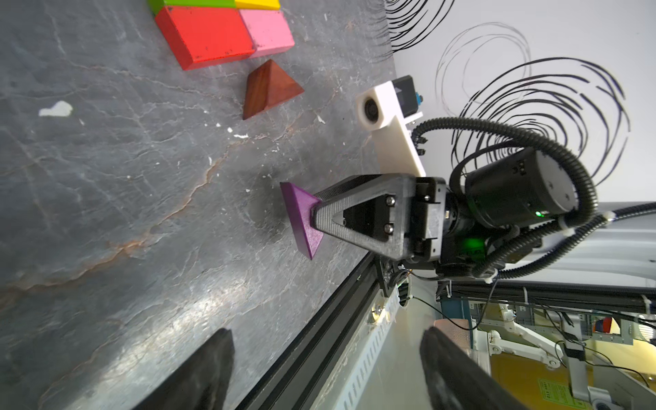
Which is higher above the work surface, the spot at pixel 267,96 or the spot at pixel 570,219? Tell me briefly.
The spot at pixel 570,219 is higher.
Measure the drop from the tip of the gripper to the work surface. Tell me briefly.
The tips are 3.7 in up.
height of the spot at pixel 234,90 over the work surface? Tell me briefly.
Its height is 0.0 in.
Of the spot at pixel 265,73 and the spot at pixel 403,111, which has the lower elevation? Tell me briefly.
The spot at pixel 265,73 is lower.
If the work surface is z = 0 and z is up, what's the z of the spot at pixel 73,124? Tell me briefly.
It's 0.0 in up.
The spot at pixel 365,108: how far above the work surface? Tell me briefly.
Its height is 3.0 in.
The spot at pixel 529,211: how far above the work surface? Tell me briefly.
It's 7.1 in up.
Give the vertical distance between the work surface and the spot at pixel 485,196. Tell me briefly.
It's 6.0 in up.
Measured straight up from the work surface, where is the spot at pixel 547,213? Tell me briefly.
Its height is 7.5 in.
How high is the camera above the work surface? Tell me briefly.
It's 6.1 in up.
